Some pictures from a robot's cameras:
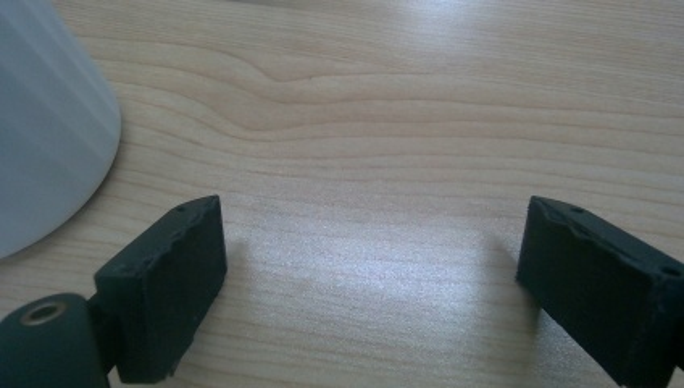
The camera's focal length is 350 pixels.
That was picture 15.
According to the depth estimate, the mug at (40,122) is 9 centimetres from the camera.
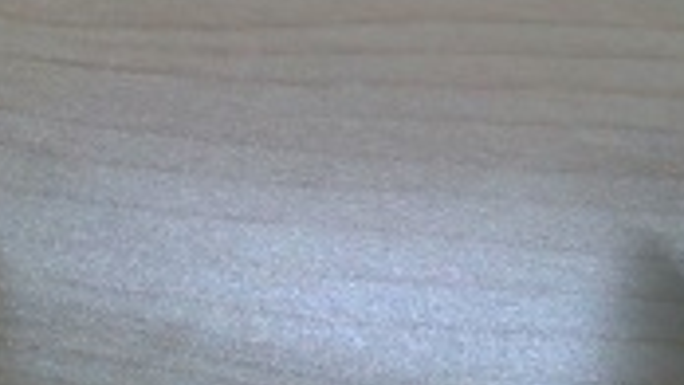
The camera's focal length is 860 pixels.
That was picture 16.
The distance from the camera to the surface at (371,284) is 11 centimetres.
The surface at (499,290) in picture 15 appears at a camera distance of 10 centimetres.
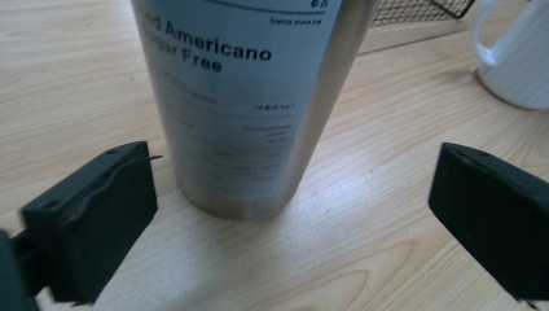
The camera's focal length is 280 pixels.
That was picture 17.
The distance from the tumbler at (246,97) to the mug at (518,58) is 30 centimetres.
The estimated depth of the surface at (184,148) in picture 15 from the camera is 13 centimetres.
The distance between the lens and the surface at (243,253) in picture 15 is 11 centimetres.
